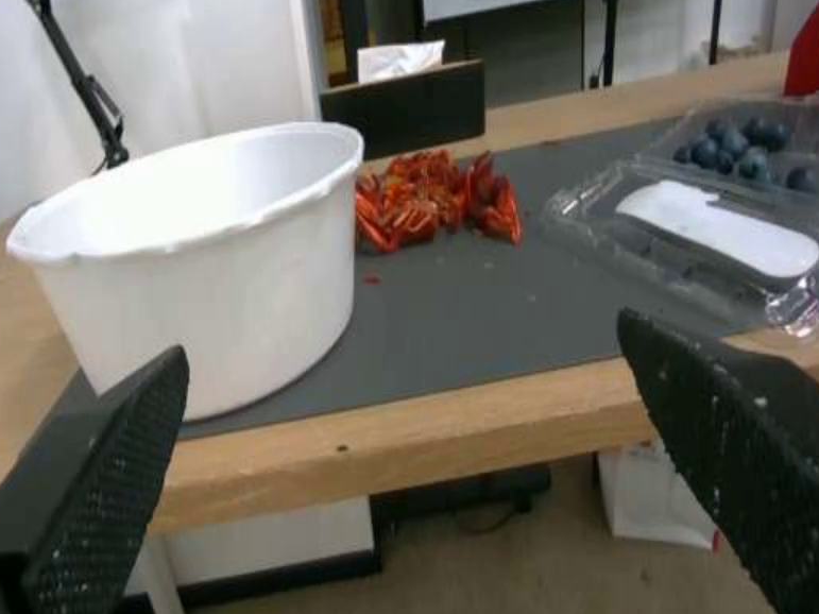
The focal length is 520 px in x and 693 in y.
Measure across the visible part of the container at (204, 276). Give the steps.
Actual span ≈ 17.5 cm
Edge pixels: (60, 323), (352, 230)
Apparent span = sqrt((352 - 60)^2 + (323 - 230)^2) = 306 px
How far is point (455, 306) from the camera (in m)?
0.362
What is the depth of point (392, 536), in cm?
124.8
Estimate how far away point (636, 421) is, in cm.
26.4
